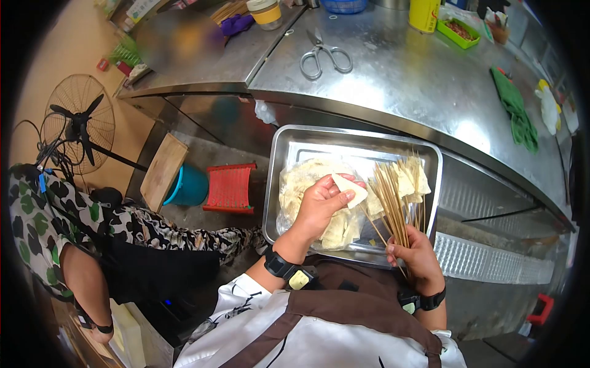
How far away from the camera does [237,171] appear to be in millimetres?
919

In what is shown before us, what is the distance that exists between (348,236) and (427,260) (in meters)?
0.189

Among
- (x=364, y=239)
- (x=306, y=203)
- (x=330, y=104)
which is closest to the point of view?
(x=306, y=203)

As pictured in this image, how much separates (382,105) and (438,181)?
202 millimetres

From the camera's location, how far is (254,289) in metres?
0.292

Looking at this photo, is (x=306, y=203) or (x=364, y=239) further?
(x=364, y=239)

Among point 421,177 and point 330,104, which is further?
point 330,104

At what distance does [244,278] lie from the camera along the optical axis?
0.311 metres

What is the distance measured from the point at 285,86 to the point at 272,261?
0.346 metres

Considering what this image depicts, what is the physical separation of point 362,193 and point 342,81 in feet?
0.743

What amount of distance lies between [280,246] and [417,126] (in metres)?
0.398

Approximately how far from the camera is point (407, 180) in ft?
1.073

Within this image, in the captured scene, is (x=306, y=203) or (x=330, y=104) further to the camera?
(x=330, y=104)

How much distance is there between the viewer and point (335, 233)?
1.370ft

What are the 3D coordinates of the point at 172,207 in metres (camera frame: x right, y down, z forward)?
(-1.137, 0.273, 1.445)

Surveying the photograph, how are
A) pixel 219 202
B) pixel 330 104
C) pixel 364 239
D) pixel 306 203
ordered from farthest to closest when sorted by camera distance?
pixel 219 202
pixel 330 104
pixel 364 239
pixel 306 203

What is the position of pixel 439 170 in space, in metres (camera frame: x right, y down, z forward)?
(0.305, -0.016, 0.319)

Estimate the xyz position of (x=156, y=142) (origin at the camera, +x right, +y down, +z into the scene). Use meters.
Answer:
(-1.347, -0.342, 1.427)

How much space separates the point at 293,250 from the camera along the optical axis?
11.65 inches

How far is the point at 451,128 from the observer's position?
0.258m

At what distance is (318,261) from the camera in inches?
14.91

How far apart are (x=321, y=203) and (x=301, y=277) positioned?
130 millimetres

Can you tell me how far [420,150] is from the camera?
35.8 centimetres
